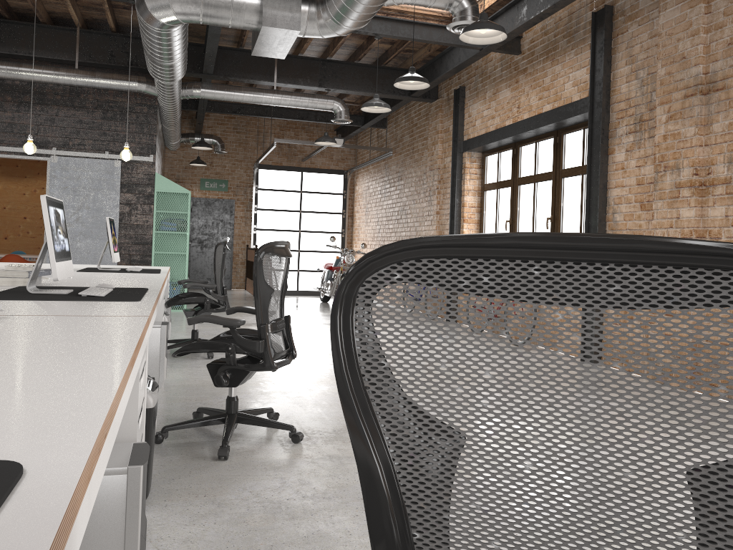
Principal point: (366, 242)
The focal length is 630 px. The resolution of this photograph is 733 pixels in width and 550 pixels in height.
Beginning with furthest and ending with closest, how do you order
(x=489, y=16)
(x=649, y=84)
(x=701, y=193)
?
1. (x=489, y=16)
2. (x=649, y=84)
3. (x=701, y=193)

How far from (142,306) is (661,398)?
2.44 meters

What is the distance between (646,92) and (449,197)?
4.39m

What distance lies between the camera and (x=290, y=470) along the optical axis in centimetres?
299

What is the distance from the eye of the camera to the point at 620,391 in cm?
504

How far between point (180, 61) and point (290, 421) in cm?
479

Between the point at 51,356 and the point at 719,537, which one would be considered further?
the point at 51,356

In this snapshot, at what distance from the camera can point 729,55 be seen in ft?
16.1

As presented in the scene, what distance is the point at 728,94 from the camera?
4908 millimetres

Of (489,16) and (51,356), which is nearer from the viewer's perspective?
(51,356)

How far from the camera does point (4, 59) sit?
896cm

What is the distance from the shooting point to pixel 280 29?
17.8 feet

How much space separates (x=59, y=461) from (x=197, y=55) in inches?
372

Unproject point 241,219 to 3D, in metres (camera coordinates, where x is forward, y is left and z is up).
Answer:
(14.87, 2.93, 0.55)

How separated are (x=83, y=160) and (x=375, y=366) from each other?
948cm

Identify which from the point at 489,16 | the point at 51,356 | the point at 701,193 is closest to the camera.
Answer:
the point at 51,356

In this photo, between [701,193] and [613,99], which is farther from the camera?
[613,99]

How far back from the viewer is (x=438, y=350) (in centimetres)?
79

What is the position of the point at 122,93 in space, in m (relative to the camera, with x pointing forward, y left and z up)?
(9.40, 3.61, 2.21)

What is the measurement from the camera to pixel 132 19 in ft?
29.9

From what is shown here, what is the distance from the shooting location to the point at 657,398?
70 centimetres

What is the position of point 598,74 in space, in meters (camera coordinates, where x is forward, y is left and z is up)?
(6.38, -2.34, 1.70)

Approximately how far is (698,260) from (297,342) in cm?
648
